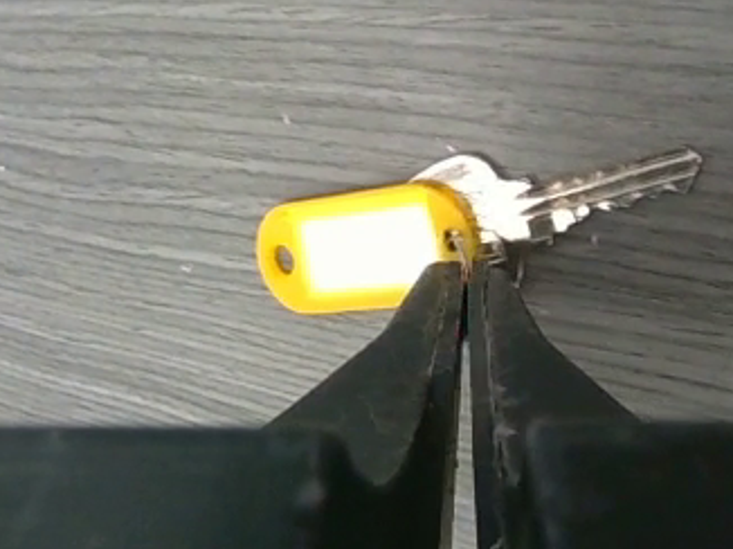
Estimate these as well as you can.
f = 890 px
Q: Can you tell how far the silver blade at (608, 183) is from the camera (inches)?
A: It's 5.4in away.
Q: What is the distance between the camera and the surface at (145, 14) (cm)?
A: It's 18.2cm away.
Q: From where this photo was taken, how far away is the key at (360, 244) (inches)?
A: Maybe 6.3in.
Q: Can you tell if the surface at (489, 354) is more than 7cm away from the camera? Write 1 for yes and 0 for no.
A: 1
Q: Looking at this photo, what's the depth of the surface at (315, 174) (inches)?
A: Somewhere near 6.7in.
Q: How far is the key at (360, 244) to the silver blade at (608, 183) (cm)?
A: Somewhere around 4.7cm.
